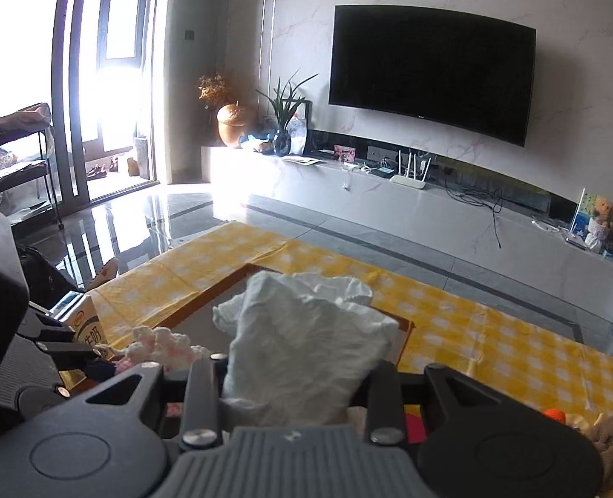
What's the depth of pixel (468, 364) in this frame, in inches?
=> 16.0 inches
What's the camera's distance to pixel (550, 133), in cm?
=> 129.2 centimeters
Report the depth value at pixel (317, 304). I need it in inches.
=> 3.8 inches
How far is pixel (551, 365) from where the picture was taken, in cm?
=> 39.6 centimeters
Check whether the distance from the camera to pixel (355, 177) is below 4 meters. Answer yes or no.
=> yes
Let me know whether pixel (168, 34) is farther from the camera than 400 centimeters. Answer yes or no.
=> no
